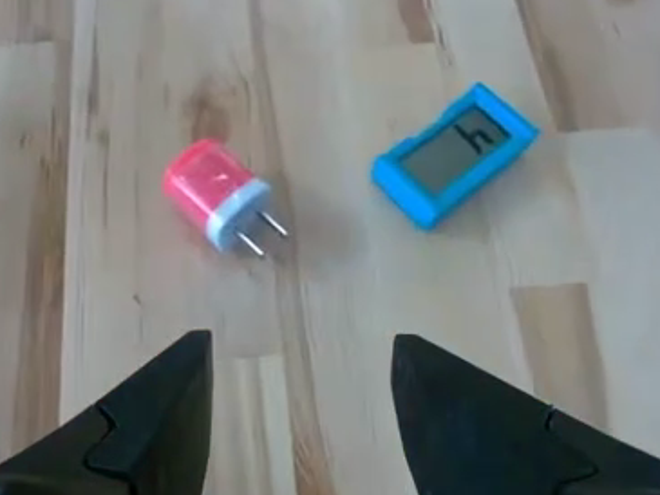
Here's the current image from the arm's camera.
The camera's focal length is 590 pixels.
What planar nudge makes the fingers point straight at the pale pink plug at (216, 196)? Give it in inches. Use signs: + is right and down.
=> -0.9, -0.2
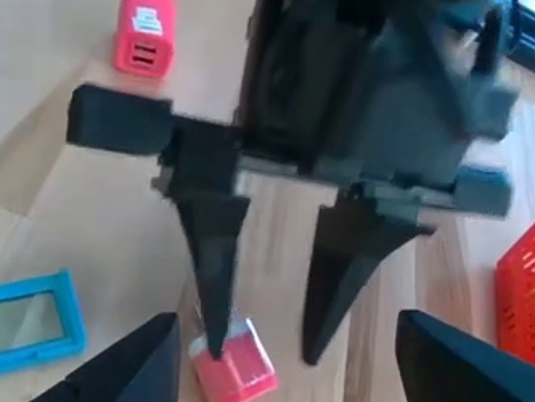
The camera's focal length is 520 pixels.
What planar nudge makes the fingers point straight at the adapter at (235, 373)? Give it in inches. Use signs: + is right and down.
=> -0.7, 3.1
